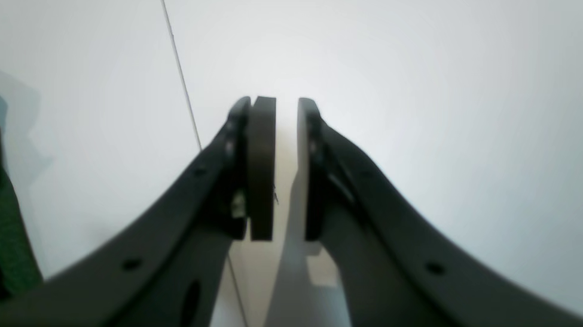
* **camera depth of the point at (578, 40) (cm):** 18.2
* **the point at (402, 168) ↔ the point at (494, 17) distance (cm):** 10.1
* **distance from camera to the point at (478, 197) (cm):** 18.2
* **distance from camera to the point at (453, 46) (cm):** 18.6
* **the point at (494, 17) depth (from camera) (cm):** 18.6
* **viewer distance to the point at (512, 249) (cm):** 18.0
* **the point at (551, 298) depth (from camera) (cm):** 17.8
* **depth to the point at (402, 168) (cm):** 18.5
